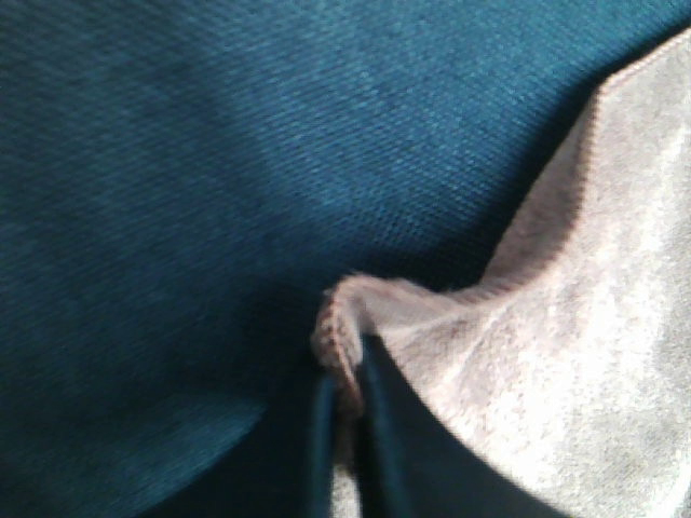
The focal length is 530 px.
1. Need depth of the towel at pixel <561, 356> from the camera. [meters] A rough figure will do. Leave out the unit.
0.14
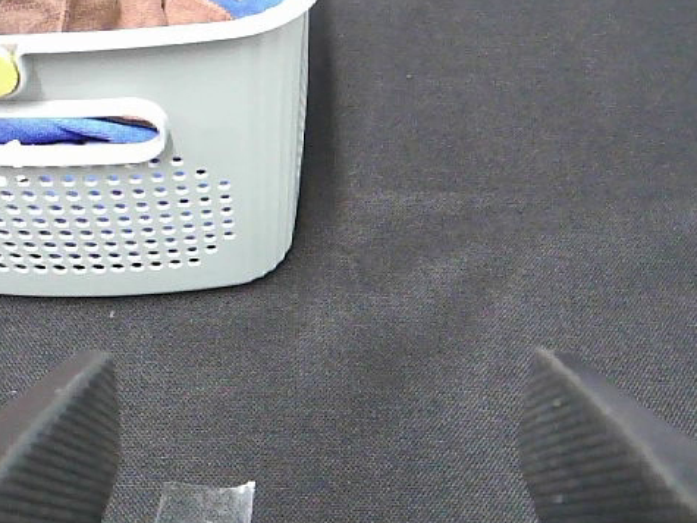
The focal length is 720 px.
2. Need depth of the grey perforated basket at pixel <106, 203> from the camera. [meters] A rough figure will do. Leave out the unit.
0.35
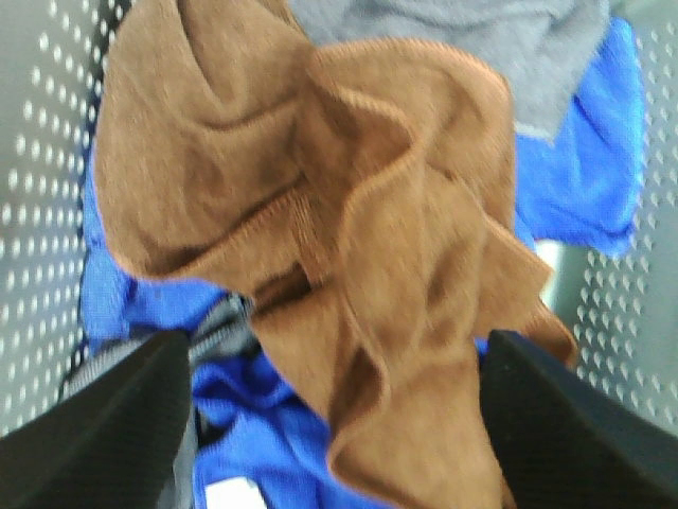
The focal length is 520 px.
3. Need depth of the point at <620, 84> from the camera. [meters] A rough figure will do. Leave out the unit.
0.27
